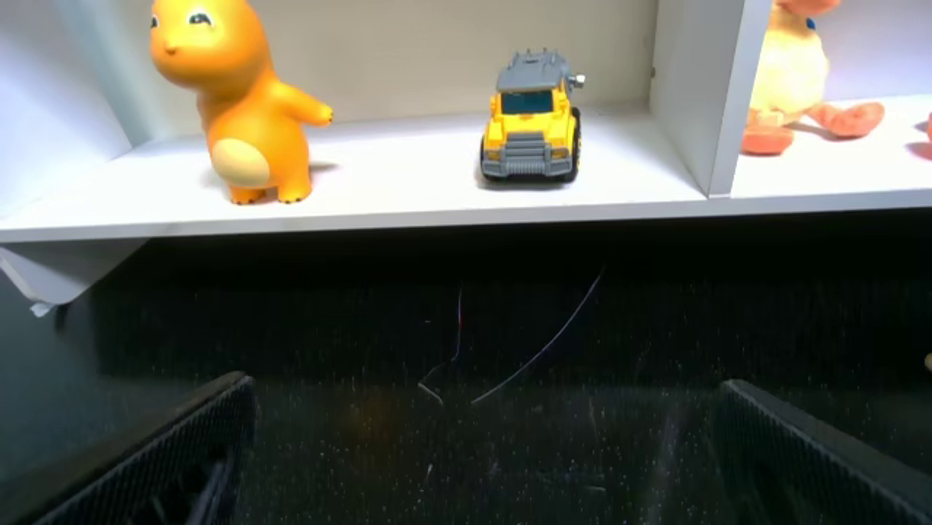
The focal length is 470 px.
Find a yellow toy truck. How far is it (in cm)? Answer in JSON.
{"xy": [532, 136], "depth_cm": 28.4}
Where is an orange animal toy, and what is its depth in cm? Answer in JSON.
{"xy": [208, 48], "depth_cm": 27.2}
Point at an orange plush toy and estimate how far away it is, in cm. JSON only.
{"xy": [791, 79], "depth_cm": 30.7}
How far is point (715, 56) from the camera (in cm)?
26.0
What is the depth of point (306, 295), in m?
0.410
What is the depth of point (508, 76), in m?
0.287
